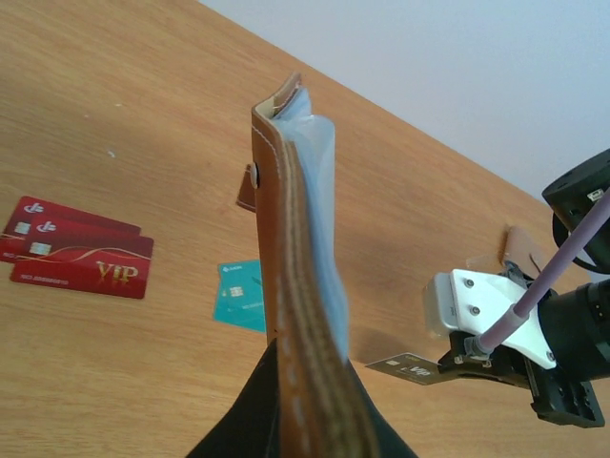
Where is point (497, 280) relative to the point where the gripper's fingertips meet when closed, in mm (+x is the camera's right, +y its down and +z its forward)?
(134, 3, 161)

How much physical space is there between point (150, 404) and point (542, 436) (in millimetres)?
467

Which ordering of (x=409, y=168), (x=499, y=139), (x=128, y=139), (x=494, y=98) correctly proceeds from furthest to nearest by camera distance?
(x=499, y=139) > (x=494, y=98) > (x=409, y=168) > (x=128, y=139)

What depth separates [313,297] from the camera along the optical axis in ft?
0.23

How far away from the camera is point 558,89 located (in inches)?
24.30

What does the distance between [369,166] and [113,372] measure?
1.332 feet

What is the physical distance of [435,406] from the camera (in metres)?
0.39

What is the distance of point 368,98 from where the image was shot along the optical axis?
634 mm

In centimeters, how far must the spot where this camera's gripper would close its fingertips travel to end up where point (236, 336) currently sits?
22.7

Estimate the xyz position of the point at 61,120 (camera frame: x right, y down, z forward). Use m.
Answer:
(-0.207, -0.091, 0.318)

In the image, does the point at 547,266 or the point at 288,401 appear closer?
the point at 288,401

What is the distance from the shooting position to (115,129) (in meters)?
0.34

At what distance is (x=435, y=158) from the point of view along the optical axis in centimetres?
65.8

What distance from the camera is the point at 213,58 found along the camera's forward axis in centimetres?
46.6

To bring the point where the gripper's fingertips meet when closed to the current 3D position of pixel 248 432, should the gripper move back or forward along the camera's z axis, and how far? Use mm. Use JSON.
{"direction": "back", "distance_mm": 42}

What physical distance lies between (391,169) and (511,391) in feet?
1.10

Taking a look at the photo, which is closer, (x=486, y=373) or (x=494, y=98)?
(x=486, y=373)

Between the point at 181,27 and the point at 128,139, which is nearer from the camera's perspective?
the point at 128,139

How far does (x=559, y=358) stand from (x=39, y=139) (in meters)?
0.42

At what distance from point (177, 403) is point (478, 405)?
1.112 ft

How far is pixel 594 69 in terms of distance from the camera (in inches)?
23.14

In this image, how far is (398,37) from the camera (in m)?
0.55

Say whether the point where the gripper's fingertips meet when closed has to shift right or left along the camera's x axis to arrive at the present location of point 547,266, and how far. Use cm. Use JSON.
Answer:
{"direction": "right", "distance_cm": 11.8}

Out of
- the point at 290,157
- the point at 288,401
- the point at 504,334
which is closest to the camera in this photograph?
the point at 288,401

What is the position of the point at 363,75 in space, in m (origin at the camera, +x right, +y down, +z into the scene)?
(0.099, -0.243, 0.600)

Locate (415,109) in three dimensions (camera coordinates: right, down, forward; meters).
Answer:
(0.198, -0.205, 0.652)
